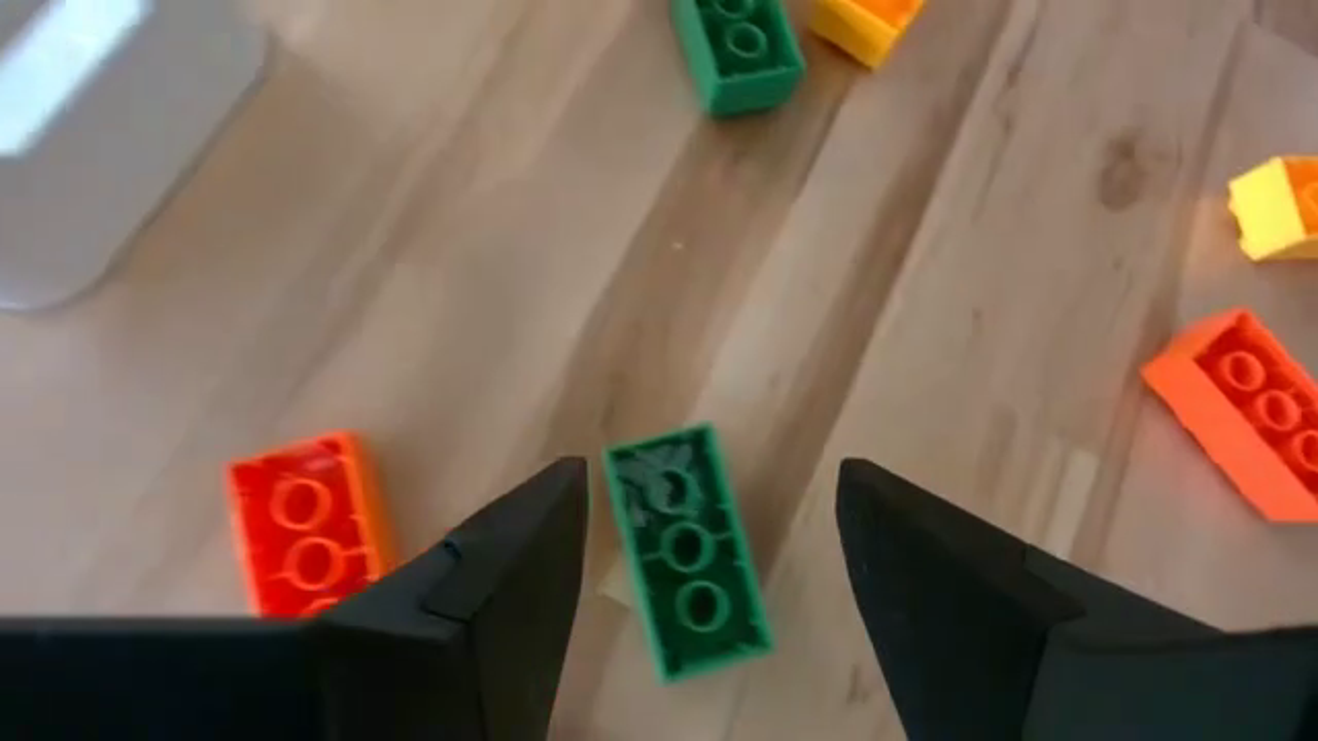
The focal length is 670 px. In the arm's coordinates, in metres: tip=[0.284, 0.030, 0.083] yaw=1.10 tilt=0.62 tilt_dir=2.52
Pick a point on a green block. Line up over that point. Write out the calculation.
Green block: at (684, 546)
Spot straight below the gripper: (670, 518)
Offset right in the picture ≈ 0.005 m
Offset up in the picture ≈ -0.007 m
Picture right, in the arm's axes = (cos(yaw), sin(yaw)) = (cos(1.10), sin(1.10)) = (0.454, 0.891)
Picture up, in the arm's axes = (-sin(yaw), cos(yaw)) = (-0.891, 0.454)
Move = offset right × picture right + offset up × picture up = 0.005 × (0.454, 0.891) + (-0.007) × (-0.891, 0.454) = (0.009, 0.001) m
Target = tip + move = (0.284, 0.030) + (0.009, 0.001) = (0.293, 0.031) m
Length of the move = √(0.009² + 0.001²) = 0.009 m
Lined up before the move (within 0.02 m)? 0.009 < 0.02, so yes
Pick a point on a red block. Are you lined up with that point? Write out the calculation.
Red block: at (305, 523)
Spot straight below the gripper: (670, 518)
Offset right in the picture ≈ -0.097 m
Offset up in the picture ≈ -0.002 m
Picture right, in the arm's axes = (cos(yaw), sin(yaw)) = (cos(1.10), sin(1.10)) = (0.454, 0.891)
Picture up, in the arm's axes = (-sin(yaw), cos(yaw)) = (-0.891, 0.454)
Move = offset right × picture right + offset up × picture up = -0.097 × (0.454, 0.891) + (-0.002) × (-0.891, 0.454) = (-0.042, -0.087) m
Target = tip + move = (0.284, 0.030) + (-0.042, -0.087) = (0.242, -0.057) m
Length of the move = √((-0.042)² + (-0.087)²) = 0.097 m
Lined up (within 0.02 m)? 0.097 ≥ 0.02, so no
